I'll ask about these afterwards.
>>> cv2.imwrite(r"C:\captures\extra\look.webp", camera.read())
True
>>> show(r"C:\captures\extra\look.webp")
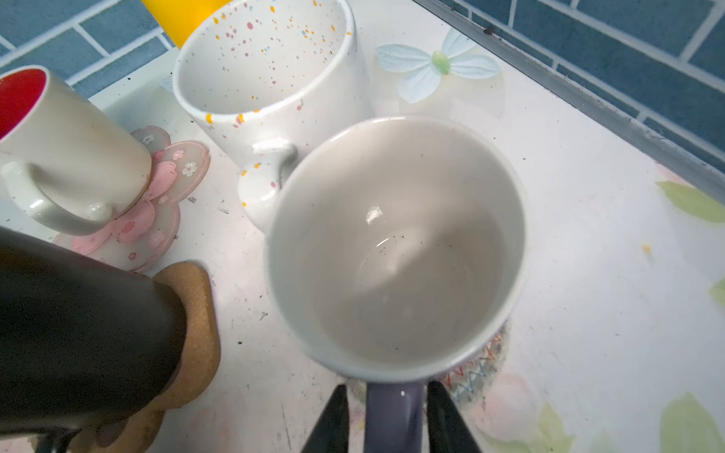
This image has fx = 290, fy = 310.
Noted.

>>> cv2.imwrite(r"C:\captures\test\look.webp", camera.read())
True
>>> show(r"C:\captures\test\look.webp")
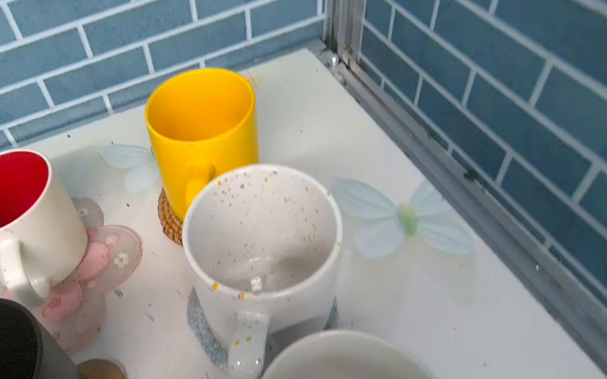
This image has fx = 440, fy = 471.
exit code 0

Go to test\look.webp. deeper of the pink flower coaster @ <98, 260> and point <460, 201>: point <460, 201>
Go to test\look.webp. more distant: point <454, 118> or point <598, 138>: point <454, 118>
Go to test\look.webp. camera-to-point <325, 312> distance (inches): 10.6
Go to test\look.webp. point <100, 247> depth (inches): 14.0
